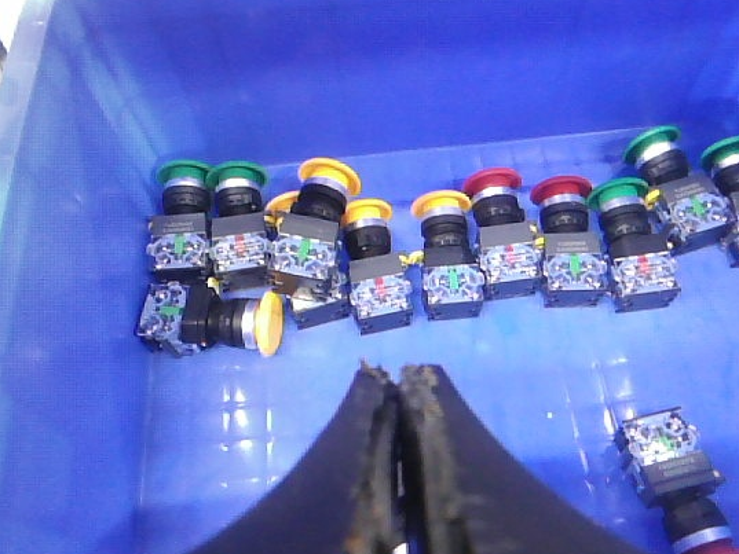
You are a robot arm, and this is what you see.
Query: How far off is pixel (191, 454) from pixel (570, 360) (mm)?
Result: Roughly 221 millimetres in a straight line.
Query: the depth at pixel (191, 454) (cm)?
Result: 38.1 centimetres or so.
